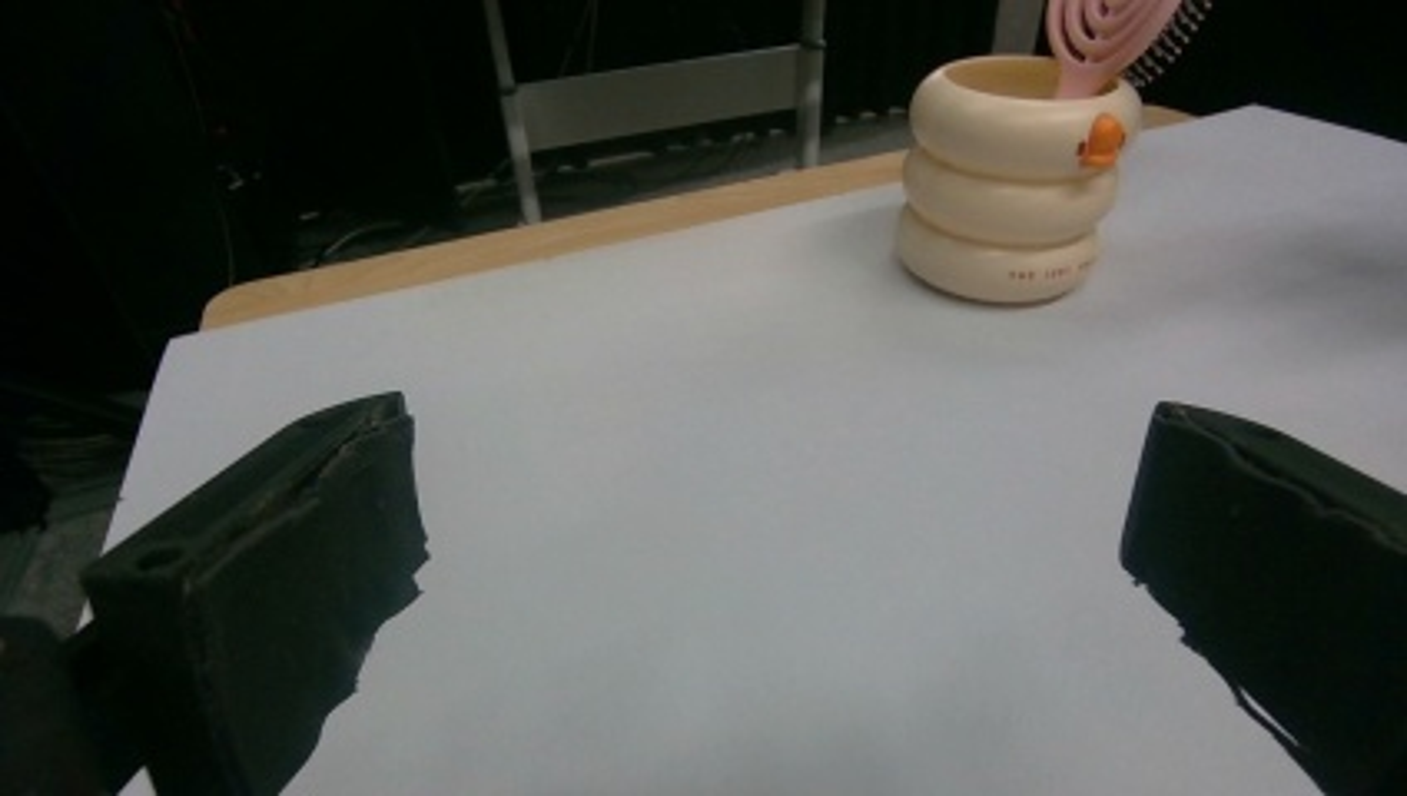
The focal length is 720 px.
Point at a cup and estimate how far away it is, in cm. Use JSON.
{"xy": [1013, 157], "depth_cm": 31.0}
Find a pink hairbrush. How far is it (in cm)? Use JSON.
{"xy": [1116, 38], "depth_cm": 31.0}
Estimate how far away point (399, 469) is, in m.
0.084
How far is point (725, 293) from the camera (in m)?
0.378
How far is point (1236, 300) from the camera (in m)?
0.355
